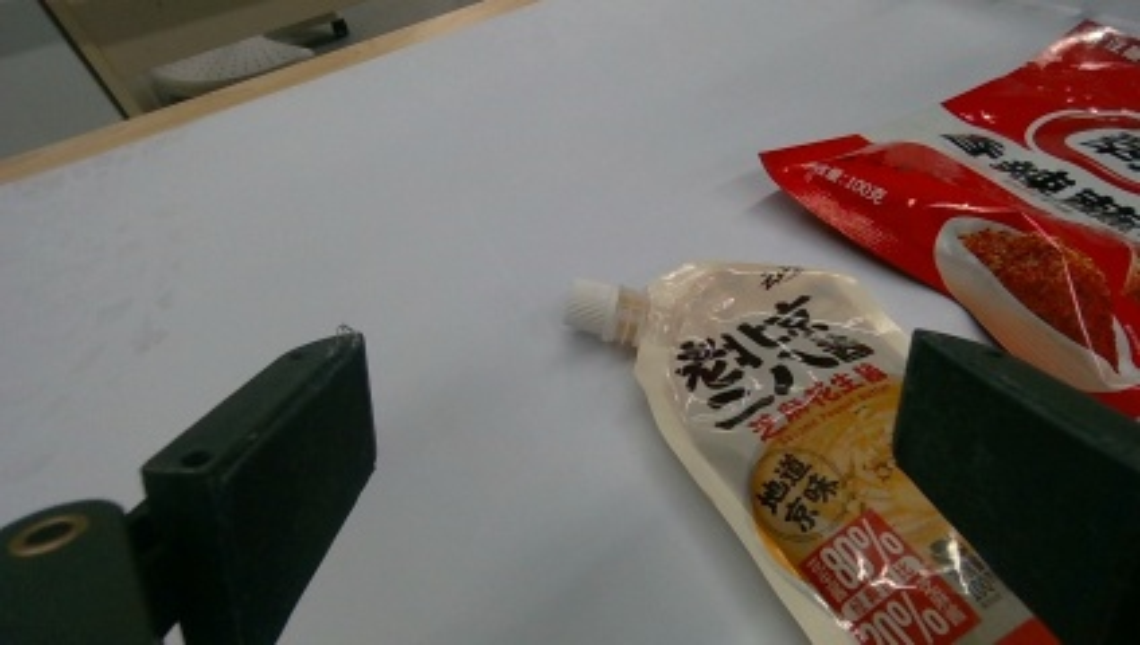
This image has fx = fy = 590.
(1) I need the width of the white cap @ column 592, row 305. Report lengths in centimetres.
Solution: 1.6 centimetres
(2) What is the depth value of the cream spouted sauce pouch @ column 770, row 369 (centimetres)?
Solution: 18.4 centimetres
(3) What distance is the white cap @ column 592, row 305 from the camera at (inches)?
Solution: 7.6 inches
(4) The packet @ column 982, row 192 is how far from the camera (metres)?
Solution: 0.208 metres
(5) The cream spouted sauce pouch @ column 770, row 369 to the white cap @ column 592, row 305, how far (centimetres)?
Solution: 6.0 centimetres
